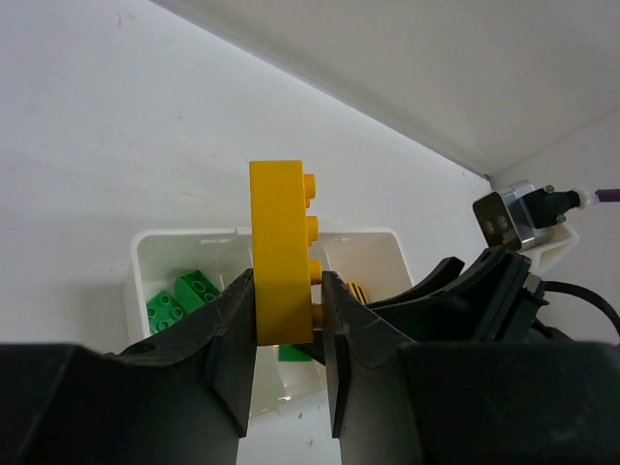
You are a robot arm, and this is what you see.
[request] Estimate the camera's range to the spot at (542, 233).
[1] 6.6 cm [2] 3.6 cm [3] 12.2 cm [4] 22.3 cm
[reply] 4
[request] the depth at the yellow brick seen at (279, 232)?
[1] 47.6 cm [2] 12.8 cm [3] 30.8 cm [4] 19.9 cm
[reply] 2
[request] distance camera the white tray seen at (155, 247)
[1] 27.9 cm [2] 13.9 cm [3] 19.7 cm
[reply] 1
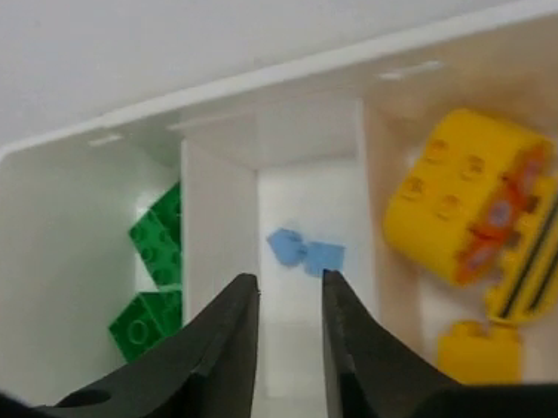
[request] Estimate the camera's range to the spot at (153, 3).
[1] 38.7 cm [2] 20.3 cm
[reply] 1
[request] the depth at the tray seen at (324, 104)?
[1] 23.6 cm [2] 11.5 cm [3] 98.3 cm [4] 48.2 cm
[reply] 1
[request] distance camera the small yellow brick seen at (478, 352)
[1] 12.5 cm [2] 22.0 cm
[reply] 2
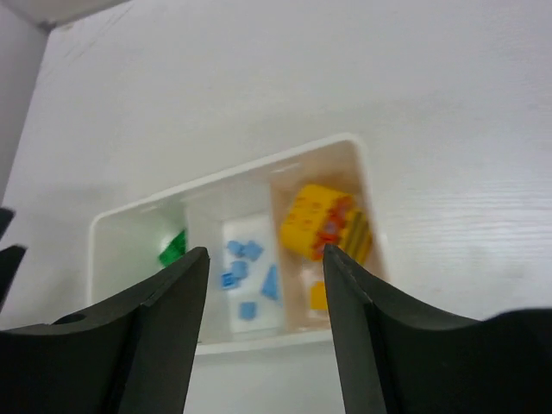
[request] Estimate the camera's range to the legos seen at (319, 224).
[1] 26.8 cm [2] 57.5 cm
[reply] 1
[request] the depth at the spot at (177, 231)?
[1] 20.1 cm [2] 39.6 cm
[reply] 2
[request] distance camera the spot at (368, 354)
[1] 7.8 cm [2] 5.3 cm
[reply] 1
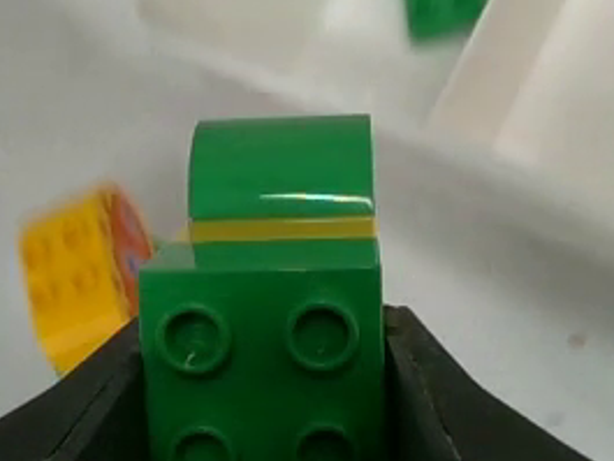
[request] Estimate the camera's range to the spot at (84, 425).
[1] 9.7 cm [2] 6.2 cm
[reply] 1
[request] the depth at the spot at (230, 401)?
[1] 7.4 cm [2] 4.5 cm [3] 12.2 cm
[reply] 3
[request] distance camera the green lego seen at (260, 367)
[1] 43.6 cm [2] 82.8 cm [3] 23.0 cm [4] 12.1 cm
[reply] 4
